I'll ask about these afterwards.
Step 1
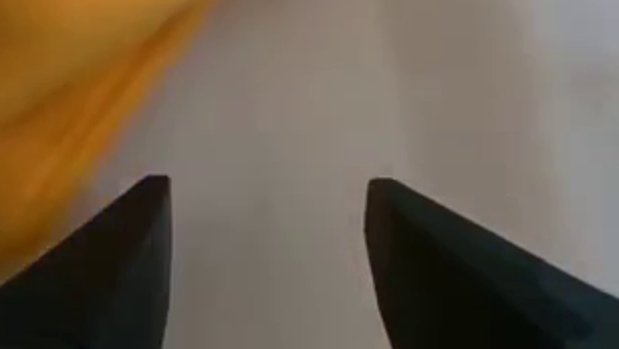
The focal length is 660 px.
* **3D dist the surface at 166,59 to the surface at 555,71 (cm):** 11.8
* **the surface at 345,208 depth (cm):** 15.7
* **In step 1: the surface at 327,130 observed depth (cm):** 15.6
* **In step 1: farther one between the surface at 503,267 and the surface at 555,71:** surface at 555,71
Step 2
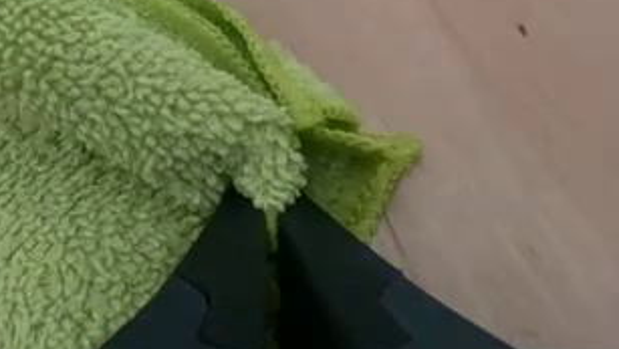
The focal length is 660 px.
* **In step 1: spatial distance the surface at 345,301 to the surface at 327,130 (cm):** 3.9
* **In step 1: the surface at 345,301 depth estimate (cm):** 15.4
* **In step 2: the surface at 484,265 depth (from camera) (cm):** 10.7
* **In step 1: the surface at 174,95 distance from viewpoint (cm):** 13.8
